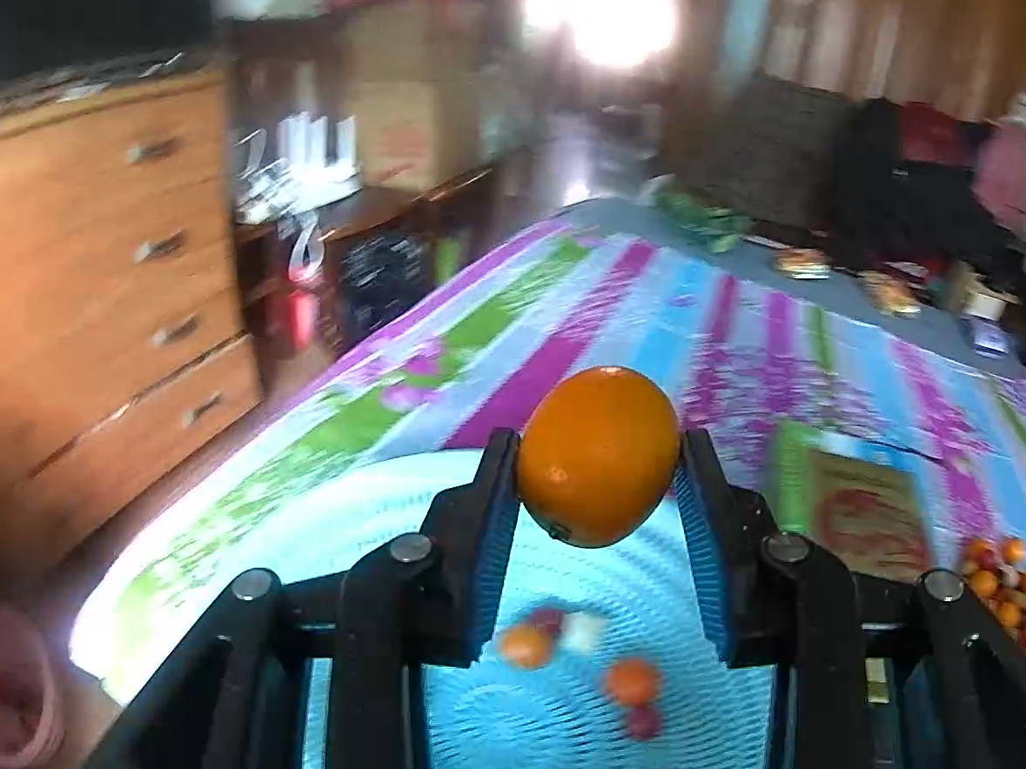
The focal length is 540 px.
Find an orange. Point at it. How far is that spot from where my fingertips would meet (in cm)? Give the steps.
Where the fingertips would meet: pixel (589, 456), depth ≈ 13.1 cm
Orange: pixel (597, 454), depth ≈ 9.7 cm
Ahead = object depth − fingertip depth = 9.7 − 13.1 = -3.4 cm
Right of the fingertips ≈ 0.1 cm
Down from the fingertips ≈ -0.9 cm
Distance = √(ahead² + right² + down²) = √((-3.4)² + 0.1² + (-0.9)²) = 3.5 cm
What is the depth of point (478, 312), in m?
0.76
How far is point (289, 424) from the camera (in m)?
0.47
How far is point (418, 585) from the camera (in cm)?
6.9
